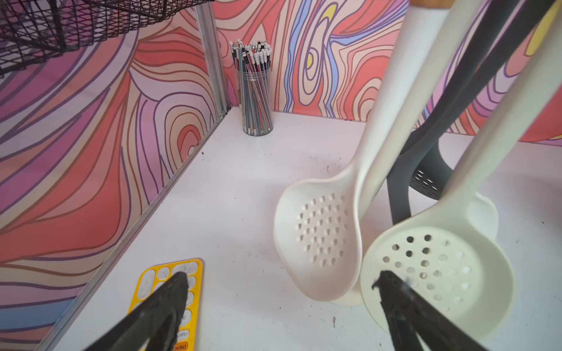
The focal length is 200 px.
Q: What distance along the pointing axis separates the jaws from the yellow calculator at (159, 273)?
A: around 12.5 centimetres
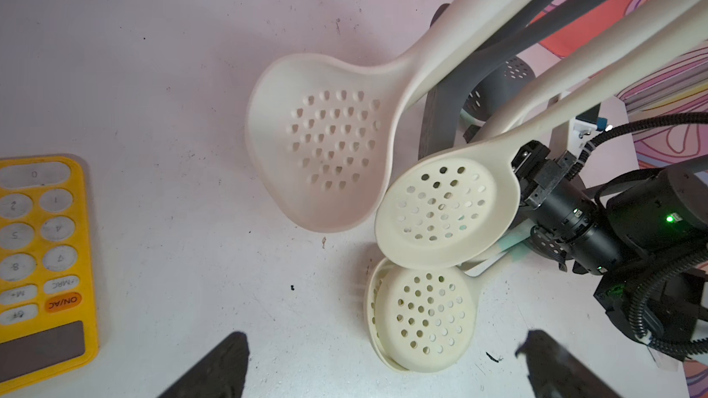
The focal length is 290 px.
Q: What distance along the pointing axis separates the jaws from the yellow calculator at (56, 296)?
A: around 7.4 centimetres
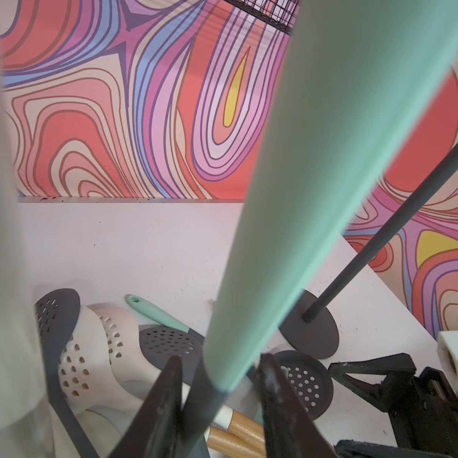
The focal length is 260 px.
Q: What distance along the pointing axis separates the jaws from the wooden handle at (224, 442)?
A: around 8.2 centimetres
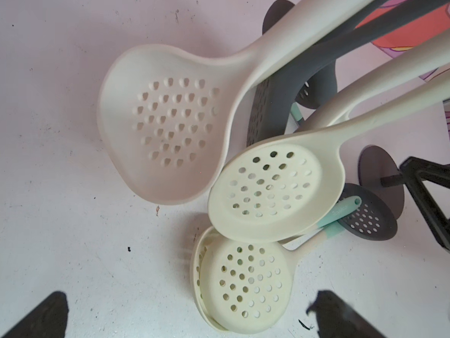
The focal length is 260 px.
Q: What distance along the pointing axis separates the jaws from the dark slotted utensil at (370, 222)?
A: around 25.9 centimetres
